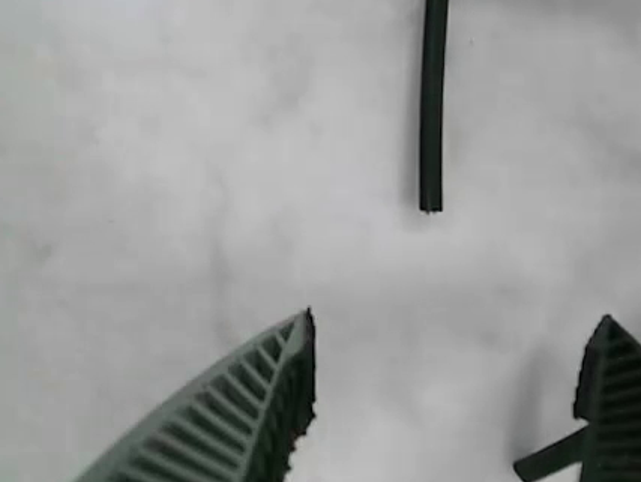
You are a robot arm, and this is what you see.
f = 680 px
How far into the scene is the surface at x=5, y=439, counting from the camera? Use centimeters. About 14.8cm.
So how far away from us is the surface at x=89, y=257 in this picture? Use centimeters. It's 13.9cm away.
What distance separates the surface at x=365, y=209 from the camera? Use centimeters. Approximately 12.9cm.
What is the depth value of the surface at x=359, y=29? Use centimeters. 12.3cm or so.
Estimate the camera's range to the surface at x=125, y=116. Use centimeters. I'd estimate 13.2cm.
